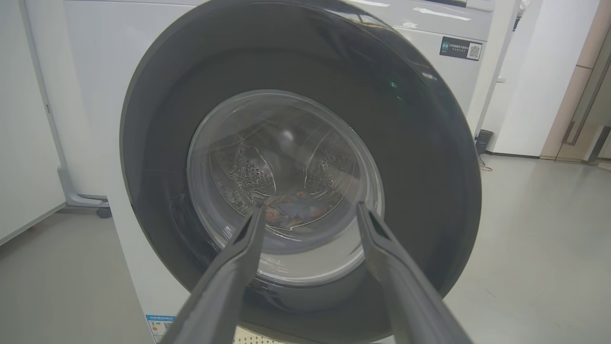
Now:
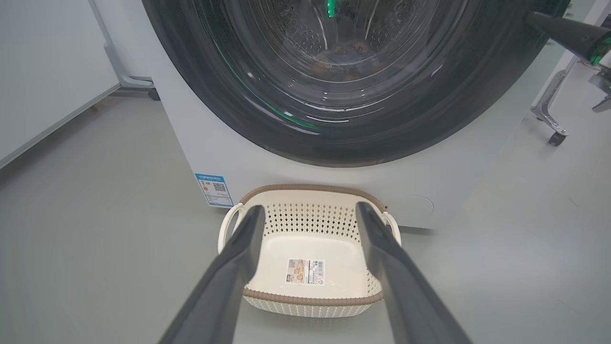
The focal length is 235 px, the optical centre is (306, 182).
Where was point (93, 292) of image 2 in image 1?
out of view
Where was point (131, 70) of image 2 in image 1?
[81, 189]
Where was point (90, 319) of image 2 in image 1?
out of view
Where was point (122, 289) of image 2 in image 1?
out of view
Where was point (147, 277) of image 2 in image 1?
out of view
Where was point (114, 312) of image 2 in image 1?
out of view
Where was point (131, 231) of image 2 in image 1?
out of view
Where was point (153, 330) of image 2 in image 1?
out of view
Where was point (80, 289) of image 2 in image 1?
out of view
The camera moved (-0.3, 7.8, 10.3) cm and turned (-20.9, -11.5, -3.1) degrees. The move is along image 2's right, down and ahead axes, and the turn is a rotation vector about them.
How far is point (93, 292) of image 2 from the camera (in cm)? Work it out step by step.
Same point in image 1: out of view, so can't triangulate
Depth by eye ≈ 39.2 cm
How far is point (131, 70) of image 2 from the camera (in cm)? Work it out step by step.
Same point in image 1: (81, 189)
Lens distortion: too large to triangulate
Depth by eye ≈ 95.0 cm
